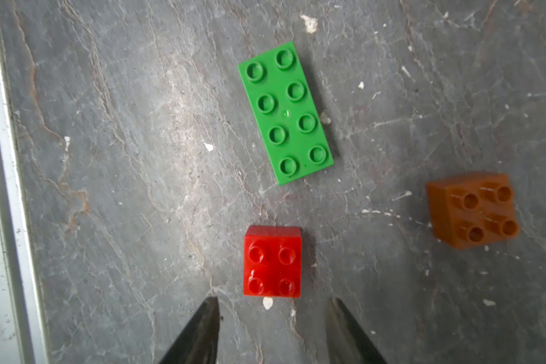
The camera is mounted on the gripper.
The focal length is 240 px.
| the long green brick near 272,75 distance (gripper tips) | 10 cm. |
| range to the orange brick near 471,199 from gripper tips | 11 cm. |
